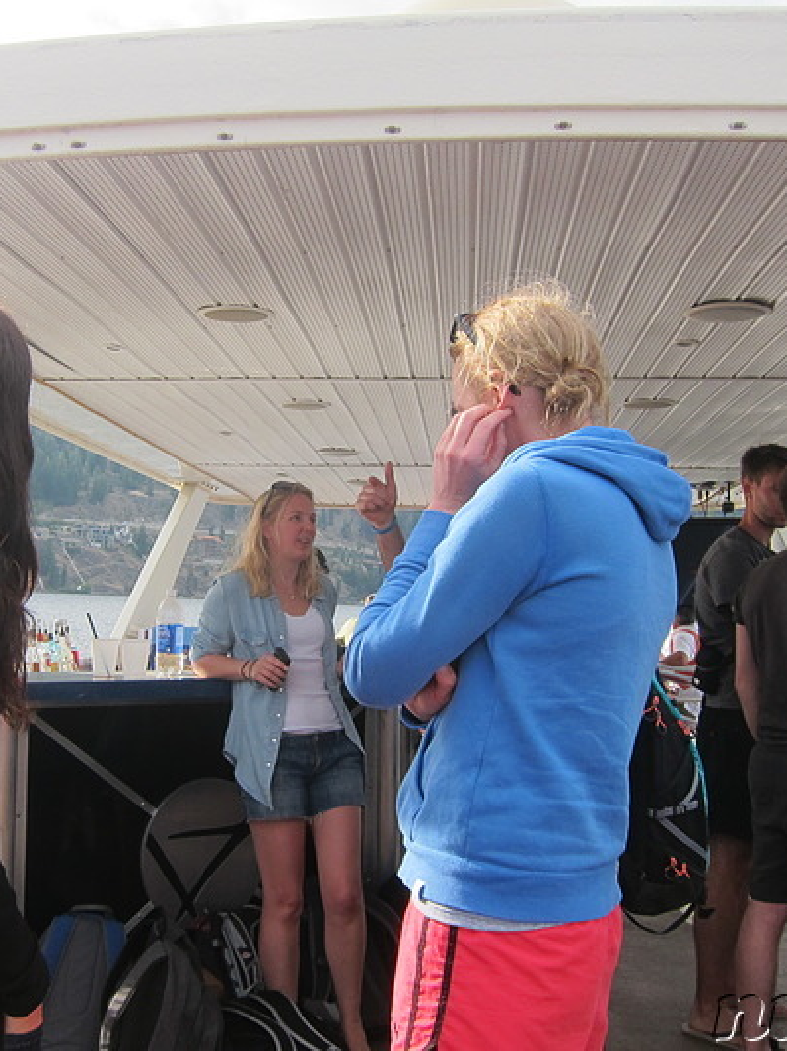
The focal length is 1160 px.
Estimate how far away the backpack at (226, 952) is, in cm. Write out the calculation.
Edge pixels: (229, 910), (229, 998)
Actual size ≈ 28.5 cm
Size in pixels = 998 − 910 = 88 px
Distance from the camera = focal length × actual size / size in pixels = 1160 × 28.5 / 88 = 375.7 cm
